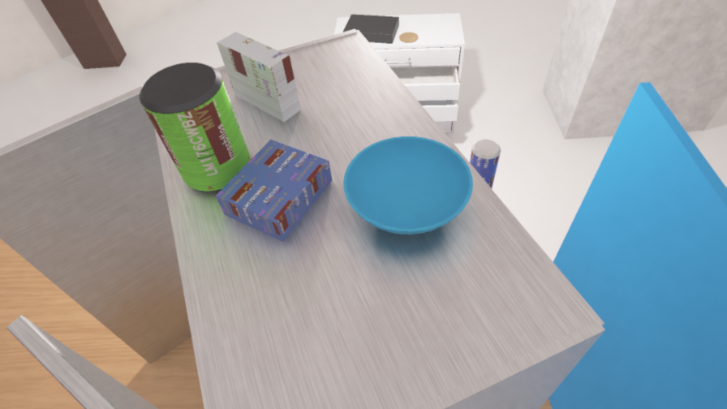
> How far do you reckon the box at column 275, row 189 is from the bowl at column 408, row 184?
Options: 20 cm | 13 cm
13 cm
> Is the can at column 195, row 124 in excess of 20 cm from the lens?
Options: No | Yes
Yes
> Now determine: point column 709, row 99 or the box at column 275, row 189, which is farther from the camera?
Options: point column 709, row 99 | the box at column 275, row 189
point column 709, row 99
